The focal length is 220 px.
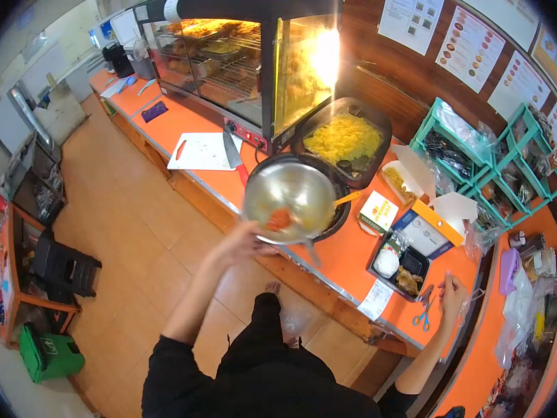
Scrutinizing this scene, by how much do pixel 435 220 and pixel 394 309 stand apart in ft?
1.06

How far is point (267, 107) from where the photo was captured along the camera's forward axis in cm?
60.3

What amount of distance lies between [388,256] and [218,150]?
2.450 ft

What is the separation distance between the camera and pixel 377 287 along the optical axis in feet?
2.00

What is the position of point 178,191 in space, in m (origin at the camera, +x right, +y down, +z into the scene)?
(-0.753, -0.140, 1.489)

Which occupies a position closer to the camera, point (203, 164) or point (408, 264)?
point (408, 264)

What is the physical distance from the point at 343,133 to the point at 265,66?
463 mm

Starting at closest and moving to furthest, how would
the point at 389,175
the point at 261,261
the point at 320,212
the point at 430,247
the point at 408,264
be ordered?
the point at 320,212, the point at 430,247, the point at 408,264, the point at 389,175, the point at 261,261

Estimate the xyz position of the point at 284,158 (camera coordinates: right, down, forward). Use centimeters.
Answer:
(2.4, -18.7, 77.8)

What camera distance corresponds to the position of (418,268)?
644 millimetres

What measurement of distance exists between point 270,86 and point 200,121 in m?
0.56

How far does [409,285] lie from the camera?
57.6cm

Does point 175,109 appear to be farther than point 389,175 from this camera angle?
Yes

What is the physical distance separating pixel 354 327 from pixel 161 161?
166.4cm

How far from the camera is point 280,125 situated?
702mm

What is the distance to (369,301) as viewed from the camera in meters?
0.59

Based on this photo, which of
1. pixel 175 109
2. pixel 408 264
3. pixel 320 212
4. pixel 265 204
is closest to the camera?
pixel 320 212

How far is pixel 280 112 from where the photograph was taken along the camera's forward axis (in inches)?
25.45

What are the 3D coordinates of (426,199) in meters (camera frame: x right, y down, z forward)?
(0.590, -0.044, 0.704)

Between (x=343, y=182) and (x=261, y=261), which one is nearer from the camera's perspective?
(x=343, y=182)

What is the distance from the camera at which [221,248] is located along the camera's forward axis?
36.9cm

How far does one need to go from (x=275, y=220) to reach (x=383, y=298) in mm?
444

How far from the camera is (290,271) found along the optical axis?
4.136 feet
